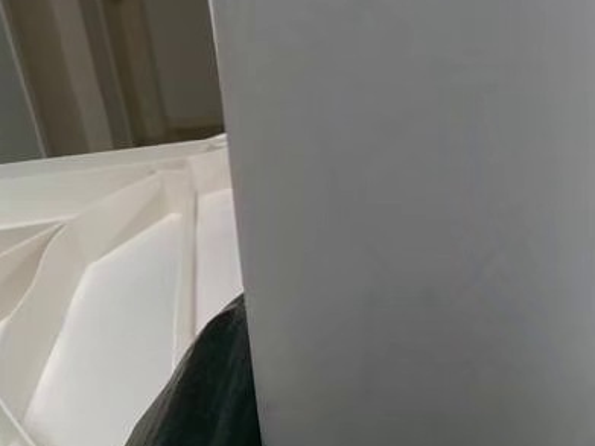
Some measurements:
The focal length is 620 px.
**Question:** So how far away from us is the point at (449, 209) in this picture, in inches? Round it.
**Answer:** 2 inches

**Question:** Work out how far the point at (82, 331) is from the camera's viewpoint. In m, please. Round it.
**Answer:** 0.32 meters

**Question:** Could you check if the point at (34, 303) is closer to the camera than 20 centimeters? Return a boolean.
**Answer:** false

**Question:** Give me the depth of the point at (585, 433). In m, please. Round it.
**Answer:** 0.05 meters

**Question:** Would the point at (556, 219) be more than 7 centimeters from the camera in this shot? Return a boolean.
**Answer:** false

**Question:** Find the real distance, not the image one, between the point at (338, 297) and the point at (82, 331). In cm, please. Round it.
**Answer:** 30 centimeters

